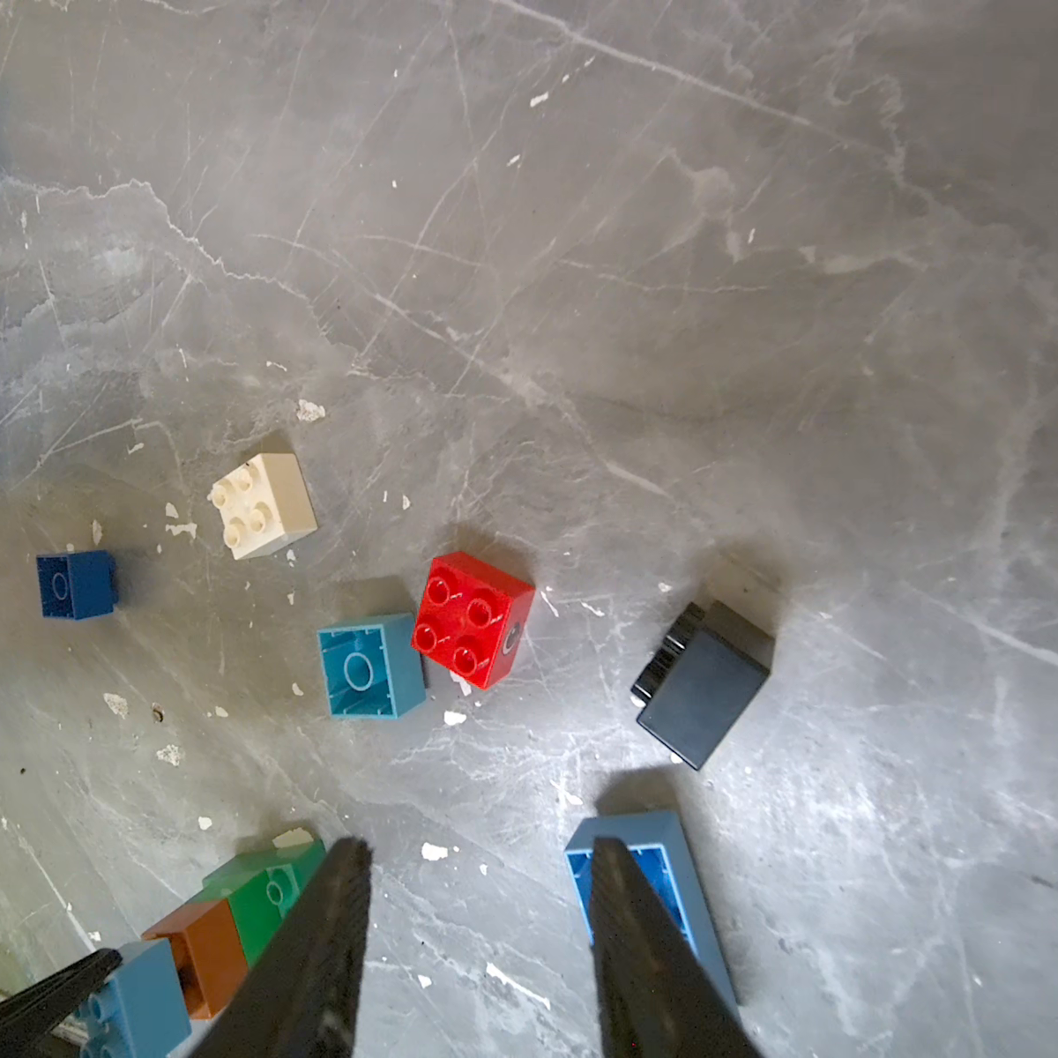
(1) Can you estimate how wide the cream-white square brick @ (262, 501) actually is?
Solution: 0.036 metres
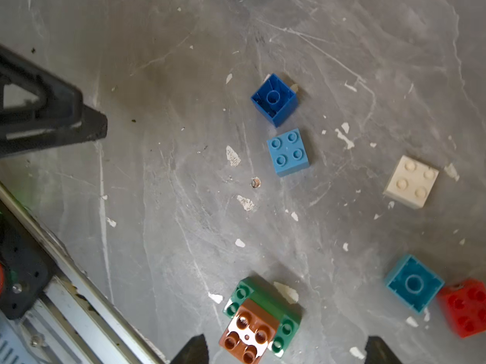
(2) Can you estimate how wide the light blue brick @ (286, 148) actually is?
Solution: 0.031 metres
